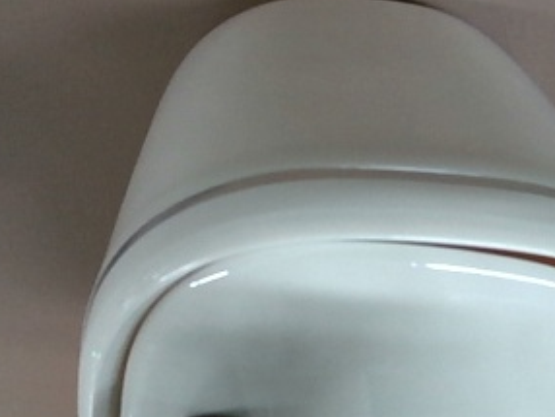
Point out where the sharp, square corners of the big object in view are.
The object's visible corners are rounded, not sharp and square.
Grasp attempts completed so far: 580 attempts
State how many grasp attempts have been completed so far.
580 grasp attempts have been completed so far.
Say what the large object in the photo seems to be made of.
It seems to be made of smooth plastic or glazed ceramic.
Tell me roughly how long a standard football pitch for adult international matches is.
It is roughly 100 to 110 metres long.
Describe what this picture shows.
A close view shows a glossy white, rounded object with a raised rim around an inner panel, against a plain brownish background.
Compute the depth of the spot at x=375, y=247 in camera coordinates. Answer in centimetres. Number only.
13.0
